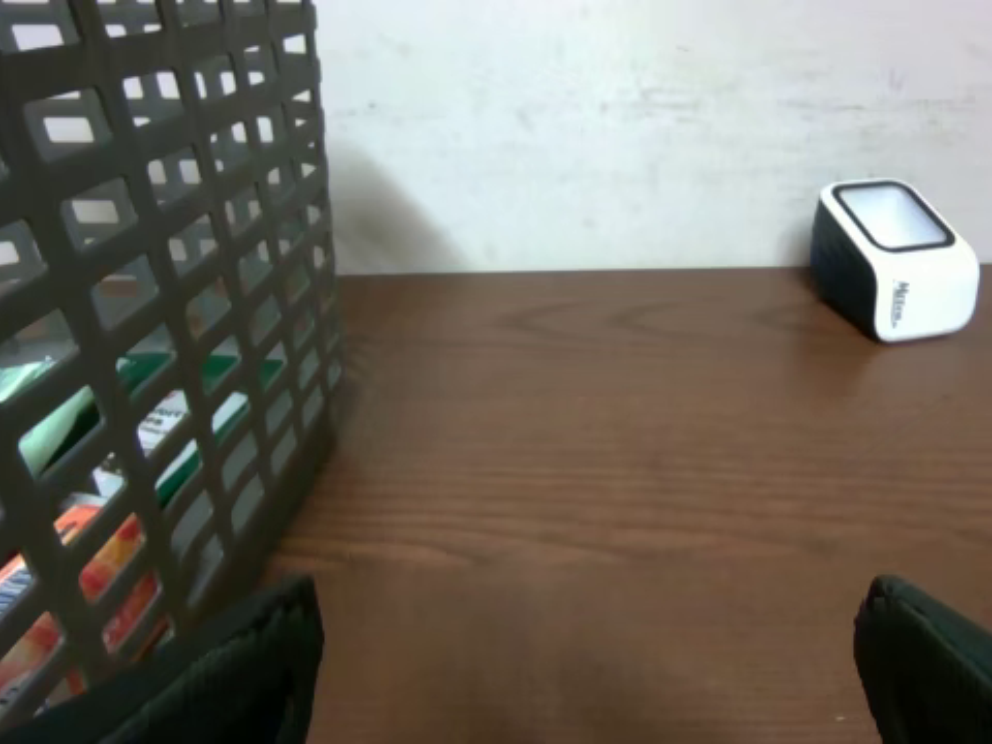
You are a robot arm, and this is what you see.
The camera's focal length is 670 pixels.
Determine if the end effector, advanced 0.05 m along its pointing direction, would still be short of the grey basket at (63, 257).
Yes
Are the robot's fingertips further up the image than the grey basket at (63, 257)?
No
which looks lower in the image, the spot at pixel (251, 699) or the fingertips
The spot at pixel (251, 699)
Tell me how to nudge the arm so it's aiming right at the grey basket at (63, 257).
Left 0.129 m, then up 0.025 m
